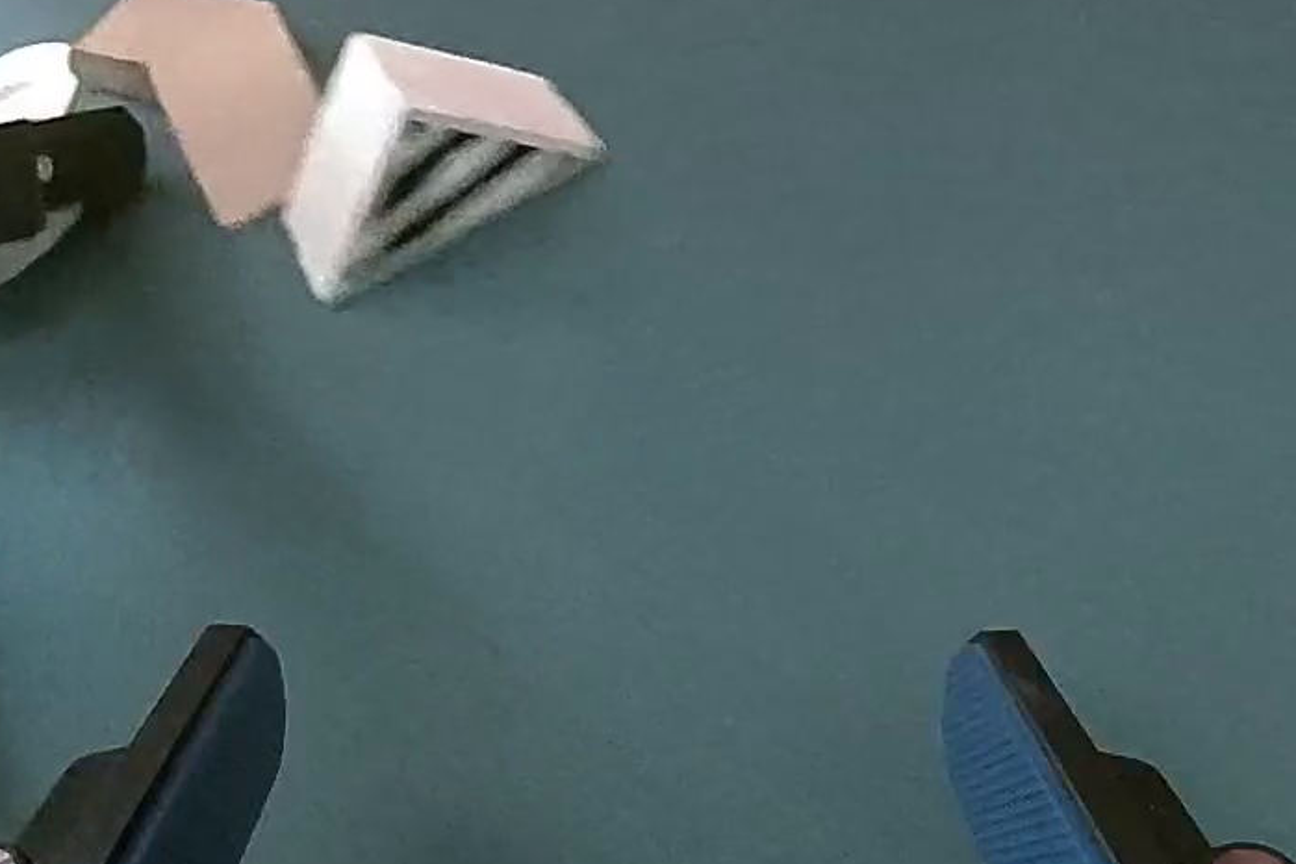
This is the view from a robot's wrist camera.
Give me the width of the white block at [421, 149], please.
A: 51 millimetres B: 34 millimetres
A
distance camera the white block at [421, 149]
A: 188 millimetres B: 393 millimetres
A
